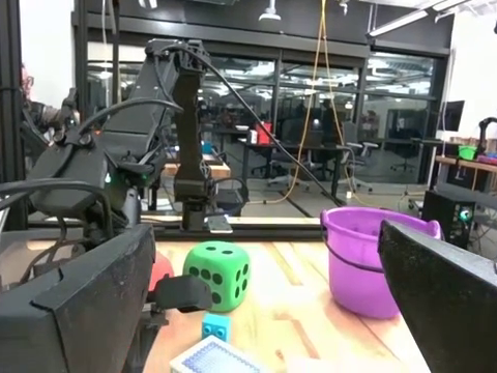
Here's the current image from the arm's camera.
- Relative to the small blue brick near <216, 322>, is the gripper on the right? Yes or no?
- yes
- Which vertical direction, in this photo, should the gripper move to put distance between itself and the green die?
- up
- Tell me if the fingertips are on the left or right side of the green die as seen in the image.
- right
